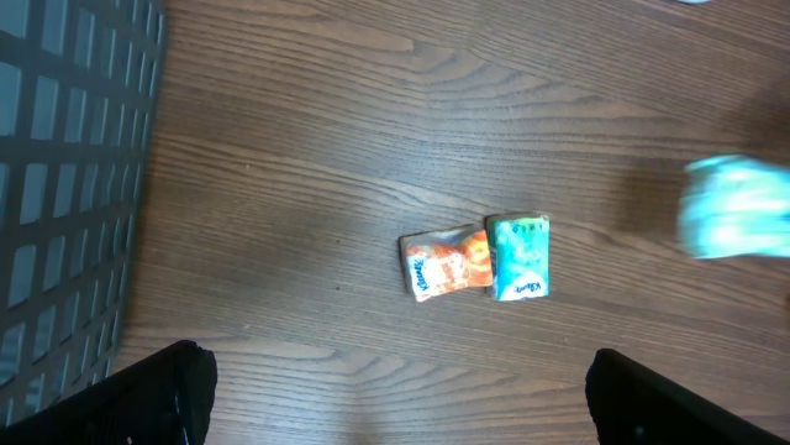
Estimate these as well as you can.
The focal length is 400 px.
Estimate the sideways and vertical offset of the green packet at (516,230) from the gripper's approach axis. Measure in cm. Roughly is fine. 10 to the right; 9 down
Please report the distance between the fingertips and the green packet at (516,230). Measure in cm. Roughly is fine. 28
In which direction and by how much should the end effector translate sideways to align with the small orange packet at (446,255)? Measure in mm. 42 to the right
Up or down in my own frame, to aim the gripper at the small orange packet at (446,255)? down
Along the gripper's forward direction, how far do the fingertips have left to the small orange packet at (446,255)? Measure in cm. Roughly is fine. 22
